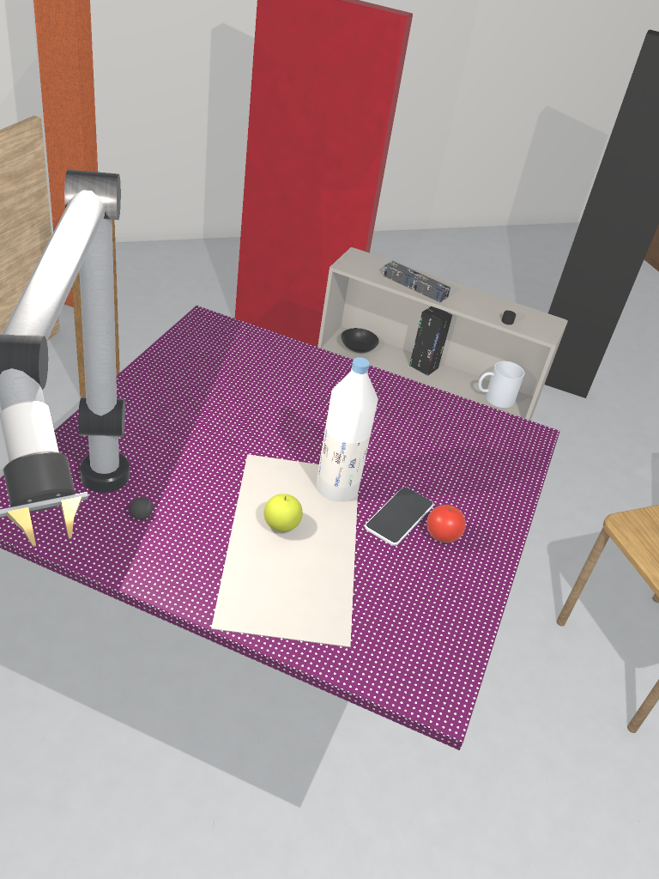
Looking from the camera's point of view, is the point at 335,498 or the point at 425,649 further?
the point at 335,498

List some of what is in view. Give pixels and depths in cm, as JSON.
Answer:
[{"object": "ball", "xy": [141, 508], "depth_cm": 152.8}]

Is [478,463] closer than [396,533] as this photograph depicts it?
No

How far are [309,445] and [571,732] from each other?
1205 millimetres

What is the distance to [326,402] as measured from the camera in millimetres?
1911

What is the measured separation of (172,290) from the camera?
3814 mm

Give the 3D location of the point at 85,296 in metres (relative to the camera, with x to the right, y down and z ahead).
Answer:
(-0.402, -0.235, 1.366)

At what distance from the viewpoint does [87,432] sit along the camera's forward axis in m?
1.509

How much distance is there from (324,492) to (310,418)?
0.830 ft

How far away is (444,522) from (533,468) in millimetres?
356

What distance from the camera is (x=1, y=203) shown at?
284.5 cm

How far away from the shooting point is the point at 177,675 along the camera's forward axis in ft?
7.503

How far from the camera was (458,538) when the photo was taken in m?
1.597

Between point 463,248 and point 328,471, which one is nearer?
point 328,471

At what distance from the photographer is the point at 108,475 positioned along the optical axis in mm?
1584

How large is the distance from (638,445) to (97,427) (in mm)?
2529

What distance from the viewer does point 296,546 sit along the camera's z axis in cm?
155.5

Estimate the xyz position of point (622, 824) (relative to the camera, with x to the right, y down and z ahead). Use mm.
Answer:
(753, 989, 2131)
